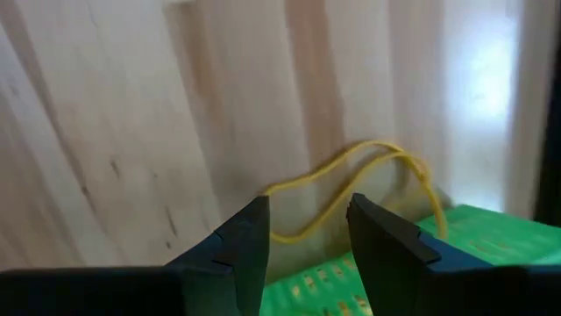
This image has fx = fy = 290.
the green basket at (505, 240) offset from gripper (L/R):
right: 8 centimetres
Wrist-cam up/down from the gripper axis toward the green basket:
down
